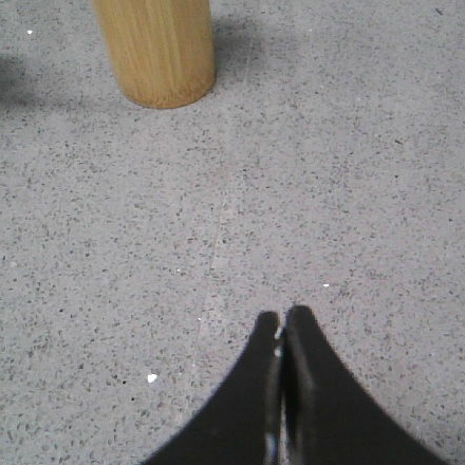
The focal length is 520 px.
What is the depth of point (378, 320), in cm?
30.5
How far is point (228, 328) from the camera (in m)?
0.300
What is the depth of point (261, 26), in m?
0.469
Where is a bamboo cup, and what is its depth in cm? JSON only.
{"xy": [151, 7], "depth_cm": 32.5}
